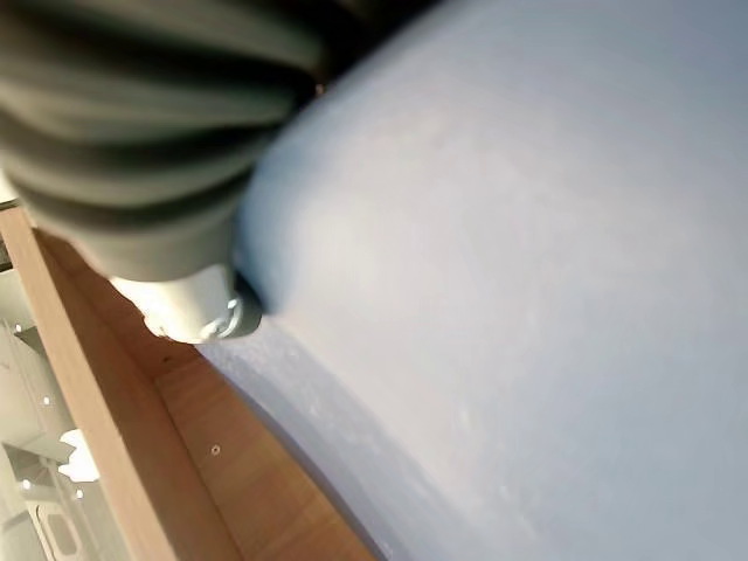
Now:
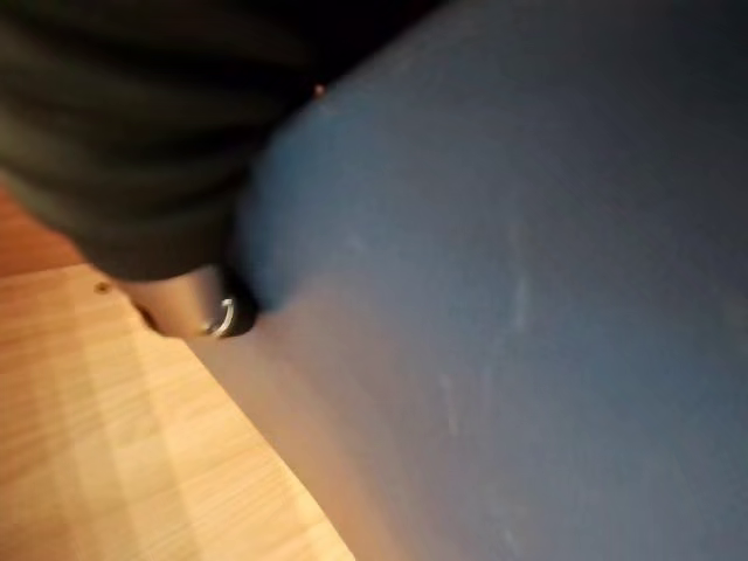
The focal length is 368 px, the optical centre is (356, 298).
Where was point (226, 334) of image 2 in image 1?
on the gripper
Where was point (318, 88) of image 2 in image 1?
on the gripper
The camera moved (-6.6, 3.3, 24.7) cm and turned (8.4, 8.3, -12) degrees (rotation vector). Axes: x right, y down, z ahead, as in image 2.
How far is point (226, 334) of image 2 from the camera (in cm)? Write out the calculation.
In image 1: it moves with the camera, so can't triangulate
Depth by eye ≈ 9.9 cm
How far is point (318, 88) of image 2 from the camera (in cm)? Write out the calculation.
In image 1: it moves with the camera, so can't triangulate
Depth by eye ≈ 6.2 cm
